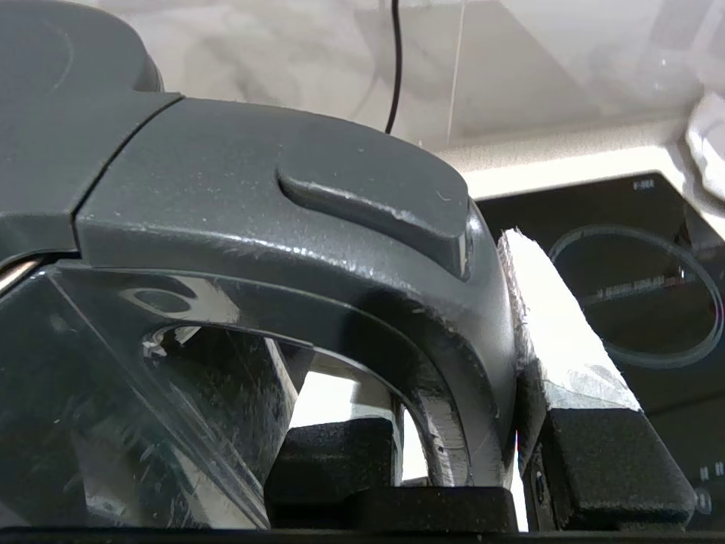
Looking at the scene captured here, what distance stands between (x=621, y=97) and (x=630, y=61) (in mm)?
50

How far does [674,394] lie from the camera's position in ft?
1.40

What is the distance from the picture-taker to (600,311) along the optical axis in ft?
1.61

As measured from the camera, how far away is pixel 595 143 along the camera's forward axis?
25.79 inches

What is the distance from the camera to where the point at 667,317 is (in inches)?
19.08

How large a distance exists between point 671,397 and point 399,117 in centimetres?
40.6

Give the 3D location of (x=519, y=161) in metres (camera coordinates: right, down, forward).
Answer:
(0.209, -0.147, 0.642)

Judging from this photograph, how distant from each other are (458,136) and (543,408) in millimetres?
572

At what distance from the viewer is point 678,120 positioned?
0.66 meters

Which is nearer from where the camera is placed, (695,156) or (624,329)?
(624,329)

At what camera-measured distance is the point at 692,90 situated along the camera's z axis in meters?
0.64

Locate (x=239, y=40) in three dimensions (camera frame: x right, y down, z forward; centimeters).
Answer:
(-11.3, -21.5, 47.2)

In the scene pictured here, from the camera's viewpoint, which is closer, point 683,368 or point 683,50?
point 683,368

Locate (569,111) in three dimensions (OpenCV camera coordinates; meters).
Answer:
(0.266, -0.207, 0.617)

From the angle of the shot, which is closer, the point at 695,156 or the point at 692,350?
the point at 692,350

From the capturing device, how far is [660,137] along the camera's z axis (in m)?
0.66

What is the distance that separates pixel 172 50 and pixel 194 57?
0.02 meters

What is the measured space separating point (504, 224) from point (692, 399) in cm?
26.8

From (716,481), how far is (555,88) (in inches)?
17.78

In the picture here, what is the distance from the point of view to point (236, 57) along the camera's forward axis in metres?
0.48

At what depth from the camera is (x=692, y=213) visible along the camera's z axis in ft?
1.93
